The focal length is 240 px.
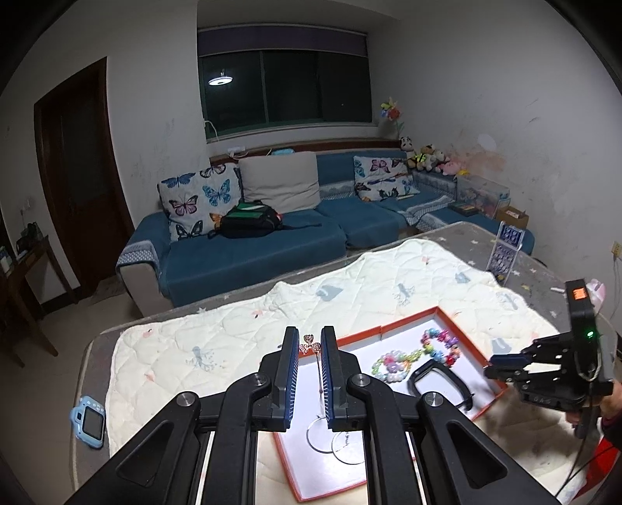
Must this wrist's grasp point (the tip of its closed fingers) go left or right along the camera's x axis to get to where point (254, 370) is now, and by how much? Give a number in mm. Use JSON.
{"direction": "left", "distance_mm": 83}

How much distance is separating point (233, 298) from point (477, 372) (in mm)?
466

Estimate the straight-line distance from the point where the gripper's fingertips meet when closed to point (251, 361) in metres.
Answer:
0.243

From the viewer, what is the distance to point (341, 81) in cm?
221.3

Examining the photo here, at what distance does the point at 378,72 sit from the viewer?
210.7cm

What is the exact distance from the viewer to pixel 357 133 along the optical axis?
250.3cm

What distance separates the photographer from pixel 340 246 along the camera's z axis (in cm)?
139.5

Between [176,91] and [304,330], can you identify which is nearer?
[304,330]

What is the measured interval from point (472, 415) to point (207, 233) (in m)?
1.655

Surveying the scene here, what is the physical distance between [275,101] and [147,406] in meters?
2.766

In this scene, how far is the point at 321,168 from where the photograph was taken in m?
1.876

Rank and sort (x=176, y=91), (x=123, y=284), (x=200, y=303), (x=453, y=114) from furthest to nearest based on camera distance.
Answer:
(x=453, y=114)
(x=176, y=91)
(x=123, y=284)
(x=200, y=303)

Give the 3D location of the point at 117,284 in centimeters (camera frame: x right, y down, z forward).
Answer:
(-181.8, 13.5, 168.8)

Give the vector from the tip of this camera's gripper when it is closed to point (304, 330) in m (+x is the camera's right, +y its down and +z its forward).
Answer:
(-0.011, 0.063, 0.249)

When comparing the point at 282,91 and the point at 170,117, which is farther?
the point at 282,91

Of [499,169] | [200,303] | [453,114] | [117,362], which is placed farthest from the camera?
[453,114]

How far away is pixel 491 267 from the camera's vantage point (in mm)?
439

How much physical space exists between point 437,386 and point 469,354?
0.080 m

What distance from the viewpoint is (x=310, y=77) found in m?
2.081

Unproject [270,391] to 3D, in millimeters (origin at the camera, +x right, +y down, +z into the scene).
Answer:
(-15, 43, 76)

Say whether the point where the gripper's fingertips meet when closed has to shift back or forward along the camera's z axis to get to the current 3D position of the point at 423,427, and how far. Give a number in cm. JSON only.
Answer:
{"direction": "back", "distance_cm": 7.3}

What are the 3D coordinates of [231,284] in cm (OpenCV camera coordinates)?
(-42.2, 7.8, 120.4)

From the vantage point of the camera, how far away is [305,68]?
2.007m

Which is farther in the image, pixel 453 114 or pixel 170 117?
pixel 453 114

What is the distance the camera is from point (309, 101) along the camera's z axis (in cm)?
225.0

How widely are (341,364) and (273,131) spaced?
254.9cm

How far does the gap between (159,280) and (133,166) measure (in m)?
1.070
